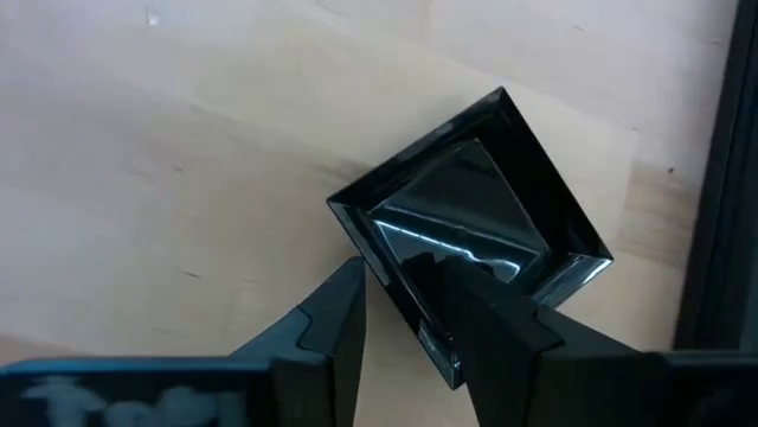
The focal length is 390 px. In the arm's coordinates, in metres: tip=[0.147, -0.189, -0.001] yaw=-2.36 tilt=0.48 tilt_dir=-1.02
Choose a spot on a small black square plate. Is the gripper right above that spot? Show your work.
Small black square plate: at (469, 199)
Spot straight below the gripper: (413, 275)
Offset right in the picture ≈ 0.018 m
Offset up in the picture ≈ 0.023 m
Picture right, in the arm's axes = (cos(yaw), sin(yaw)) = (cos(-2.36), sin(-2.36)) = (-0.710, -0.704)
Picture up, in the arm's axes = (-sin(yaw), cos(yaw)) = (0.704, -0.710)
Move = offset right × picture right + offset up × picture up = 0.018 × (-0.710, -0.704) + 0.023 × (0.704, -0.710) = (0.003, -0.029) m
Target = tip + move = (0.147, -0.189) + (0.003, -0.029) = (0.150, -0.218) m
Length of the move = √(0.003² + (-0.029)²) = 0.029 m
Lined up (within 0.02 m)? 0.029 ≥ 0.02, so no
